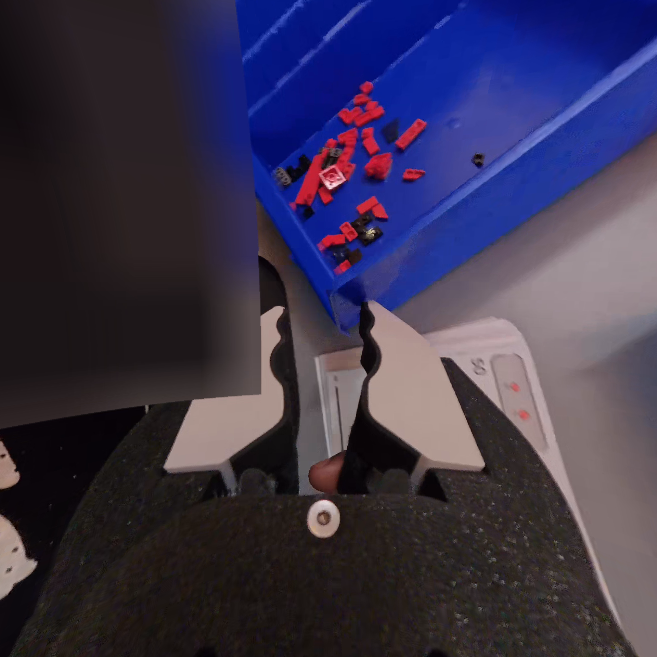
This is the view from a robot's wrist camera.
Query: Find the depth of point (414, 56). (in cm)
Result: 23.4 cm
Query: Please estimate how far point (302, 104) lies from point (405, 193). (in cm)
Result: 11.6 cm
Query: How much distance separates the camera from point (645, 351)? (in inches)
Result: 5.8 in
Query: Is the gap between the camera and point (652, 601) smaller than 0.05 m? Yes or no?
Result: no
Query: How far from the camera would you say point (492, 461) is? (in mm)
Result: 62 mm
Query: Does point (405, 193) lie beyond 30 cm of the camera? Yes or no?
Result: no
